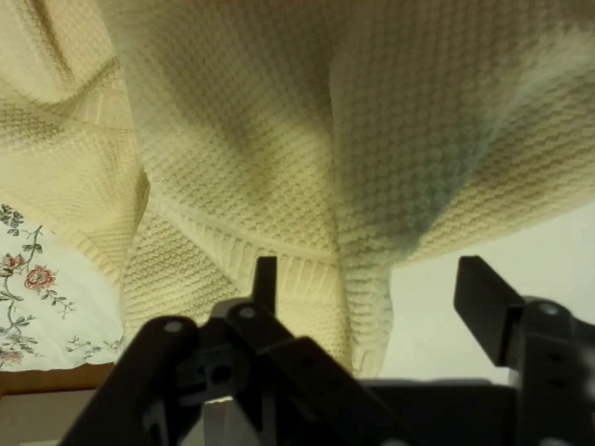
farther of the surface at (155, 238) and the surface at (262, 233) ... The surface at (155, 238)
the surface at (54, 379) distance from lens ... 1670mm
the surface at (44, 238) distance to camera ... 353mm
Distance (the surface at (54, 379), the surface at (30, 425)) ... 171mm
